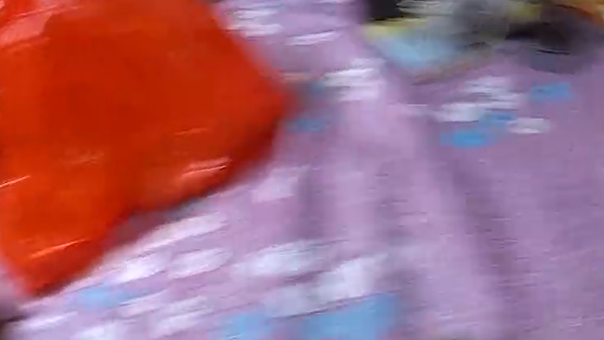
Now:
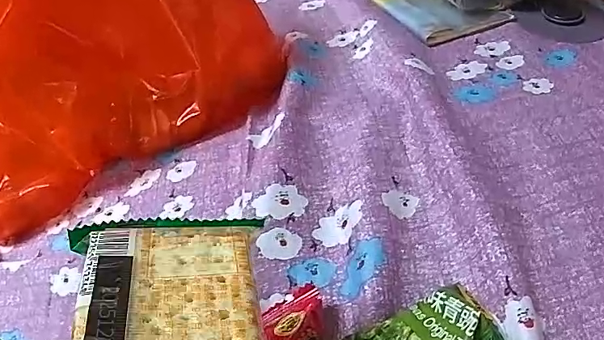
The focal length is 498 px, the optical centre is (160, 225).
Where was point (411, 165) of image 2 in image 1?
[411, 216]
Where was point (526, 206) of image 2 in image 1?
[519, 252]
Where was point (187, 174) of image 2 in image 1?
[203, 228]
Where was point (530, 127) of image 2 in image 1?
[522, 170]
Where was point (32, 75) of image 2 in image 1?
[49, 140]
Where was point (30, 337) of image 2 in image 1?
out of view
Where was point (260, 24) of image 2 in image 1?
[264, 75]
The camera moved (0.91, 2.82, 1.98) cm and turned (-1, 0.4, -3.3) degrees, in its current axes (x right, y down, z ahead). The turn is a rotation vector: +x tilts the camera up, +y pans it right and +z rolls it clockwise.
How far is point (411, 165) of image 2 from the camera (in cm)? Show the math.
In image 1: (411, 216)
Lens distortion: too large to triangulate
Depth by eye ≈ 22.3 cm
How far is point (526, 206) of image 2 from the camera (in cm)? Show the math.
In image 1: (519, 252)
Lens distortion: too large to triangulate
Depth by eye ≈ 17.6 cm
